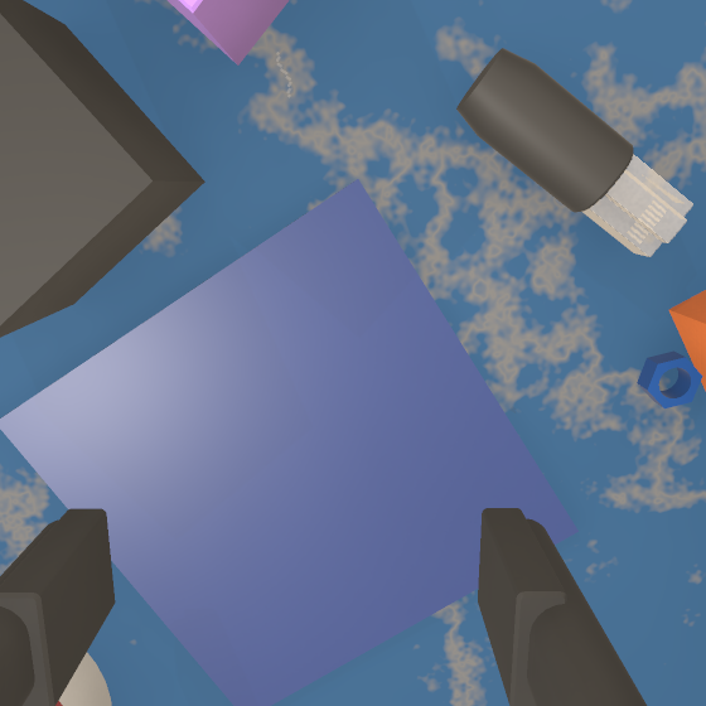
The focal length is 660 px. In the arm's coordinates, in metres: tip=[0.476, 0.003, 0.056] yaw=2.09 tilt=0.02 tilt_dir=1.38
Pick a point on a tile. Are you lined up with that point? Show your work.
Tile: pixel (290, 454)
Spot straight below the gripper: (303, 493)
Gap right in the picture ≈ -0.003 m
Gap up in the picture ≈ 0.009 m
Picture right, in the arm's axes = (cos(yaw), sin(yaw)) = (cos(2.09), sin(2.09)) = (-0.496, 0.868)
Picture up, in the arm's axes = (-sin(yaw), cos(yaw)) = (-0.868, -0.496)
Move = gap right × picture right + gap up × picture up = -0.003 × (-0.496, 0.868) + 0.009 × (-0.868, -0.496) = (-0.006, -0.007) m
Target = tip + move = (0.476, 0.003) + (-0.006, -0.007) = (0.470, -0.004) m
Distance to move = √((-0.006)² + (-0.007)²) = 0.009 m
Lined up (within 0.02 m)? 0.009 < 0.02, so yes
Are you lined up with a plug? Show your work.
Plug: pixel (571, 153)
Spot straight below the gripper: (303, 493)
Gap right in the picture ≈ 0.047 m
Gap up in the picture ≈ 0.068 m
Picture right, in the arm's axes = (cos(yaw), sin(yaw)) = (cos(2.09), sin(2.09)) = (-0.496, 0.868)
Picture up, in the arm's axes = (-sin(yaw), cos(yaw)) = (-0.868, -0.496)
Move = gap right × picture right + gap up × picture up = 0.047 × (-0.496, 0.868) + 0.068 × (-0.868, -0.496) = (-0.082, 0.007) m
Target = tip + move = (0.476, 0.003) + (-0.082, 0.007) = (0.394, 0.010) m
Distance to move = √((-0.082)² + 0.007²) = 0.082 m
Lined up (within 0.02 m)? 0.082 ≥ 0.02, so no
